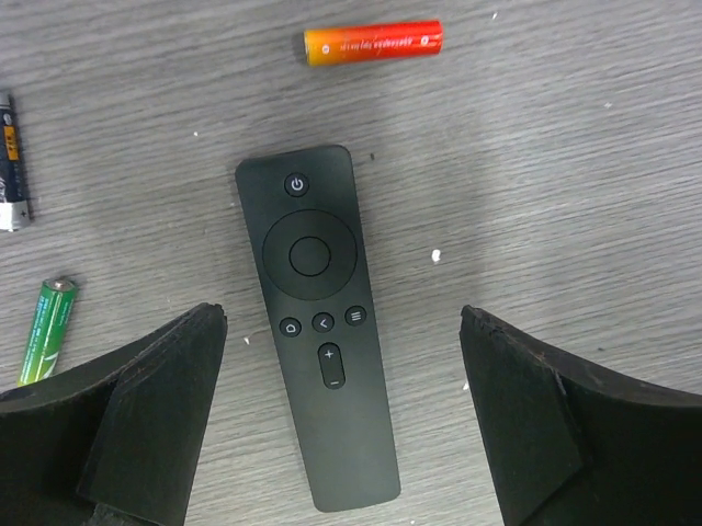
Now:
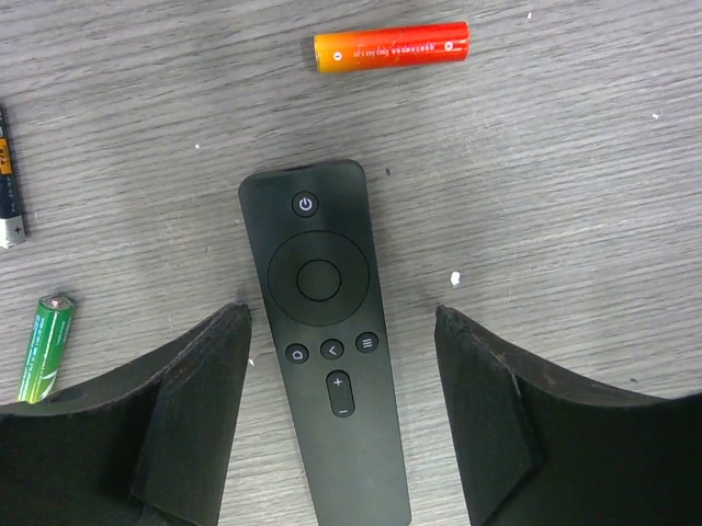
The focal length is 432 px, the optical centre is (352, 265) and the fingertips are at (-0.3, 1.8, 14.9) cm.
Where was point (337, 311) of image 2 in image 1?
[327, 286]
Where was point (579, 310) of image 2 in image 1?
[549, 284]
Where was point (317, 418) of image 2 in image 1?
[310, 390]
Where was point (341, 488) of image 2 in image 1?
[334, 460]
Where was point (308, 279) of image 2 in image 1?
[300, 256]
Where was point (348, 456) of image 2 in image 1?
[340, 428]
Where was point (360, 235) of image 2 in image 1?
[348, 213]
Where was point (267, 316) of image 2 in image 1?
[262, 293]
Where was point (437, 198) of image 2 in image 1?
[417, 181]
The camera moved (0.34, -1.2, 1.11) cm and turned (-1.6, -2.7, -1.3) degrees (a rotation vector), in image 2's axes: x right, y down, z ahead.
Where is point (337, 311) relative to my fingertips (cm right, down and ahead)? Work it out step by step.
In image 1: (327, 286)
Lens distortion: small
Without the rotation = (327, 286) rotated by (1.6, 2.7, 1.3) degrees = (347, 274)
Shift in y = 274 - 311 = -37 px
Pixels from centre = 274 - 265 = 9 px
Depth = (focal length × move down - pixels from centre × move ahead) / shift = (432 × (-1.2) - 9 × 1.11) / (-37) = (-518.4 - 9.99) / (-37) = -528.39 / (-37) = 14.3 cm
Right of the camera = (x - centre x) × depth / focal length = (337 - 352) × 14.3 / 432 = -0.5 cm
Down from the camera = (y - centre y) × depth / focal length = (311 - 265) × 14.3 / 432 = 1.5 cm
From the fingertips = (right, down, depth) - fingertips = (-0.5, 1.5, 14.3) - (-0.3, 1.8, 14.9) = (-0.2, -0.3, -0.6) cm
Would closing now pinch that exact spot? yes
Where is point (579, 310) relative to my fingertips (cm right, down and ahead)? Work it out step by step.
In image 1: (549, 284)
Lens distortion: small
Without the rotation = (549, 284) rotated by (1.6, 2.7, 1.3) degrees = (574, 277)
Shift in y = 277 - 310 = -33 px
Pixels from centre = 277 - 265 = 12 px
Depth = (focal length × move down - pixels from centre × move ahead) / shift = (432 × (-1.2) - 12 × 1.11) / (-33) = (-518.4 - 13.32) / (-33) = -531.72 / (-33) = 16.1 cm
Right of the camera = (x - centre x) × depth / focal length = (579 - 352) × 16.1 / 432 = 8.5 cm
Down from the camera = (y - centre y) × depth / focal length = (310 - 265) × 16.1 / 432 = 1.7 cm
From the fingertips = (right, down, depth) - fingertips = (8.5, 1.7, 16.1) - (-0.3, 1.8, 14.9) = (8.8, -0.1, 1.2) cm
Would closing now pinch that exact spot? no
